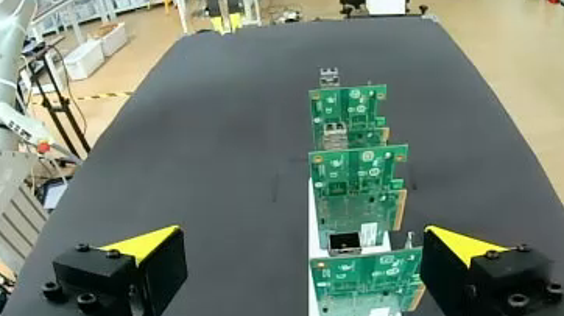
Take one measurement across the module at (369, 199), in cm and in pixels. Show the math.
True span ~ 6.7 cm
Endpoints: (317, 203), (406, 197)
Apparent span = sqrt((406 - 317)**2 + (203 - 197)**2) = 89 px
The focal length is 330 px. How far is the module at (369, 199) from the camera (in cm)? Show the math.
Distance from the camera = focal length * true span / apparent span = 330 * 6.7 / 89 = 24.8 cm
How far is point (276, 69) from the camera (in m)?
0.62
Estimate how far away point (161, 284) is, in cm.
8.0
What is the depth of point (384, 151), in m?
0.21
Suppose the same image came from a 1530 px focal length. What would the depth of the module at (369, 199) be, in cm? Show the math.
Distance from the camera = focal length * true span / apparent span = 1530 * 6.7 / 89 = 115.2 cm
